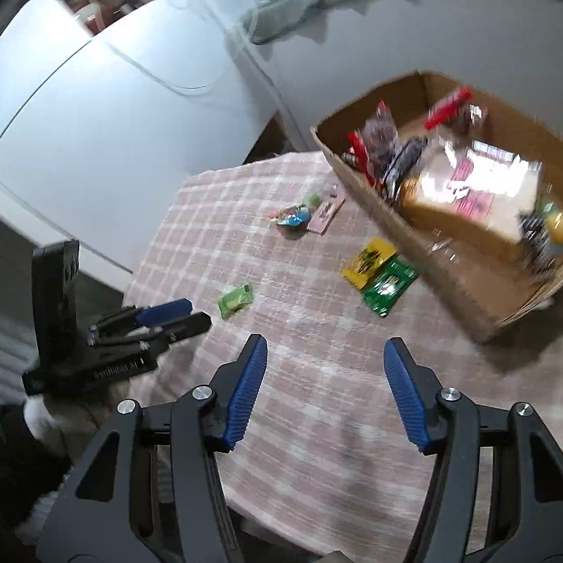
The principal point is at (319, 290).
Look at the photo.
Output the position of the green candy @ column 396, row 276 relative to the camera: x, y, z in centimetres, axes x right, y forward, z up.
(6.2, 21.9, -0.2)
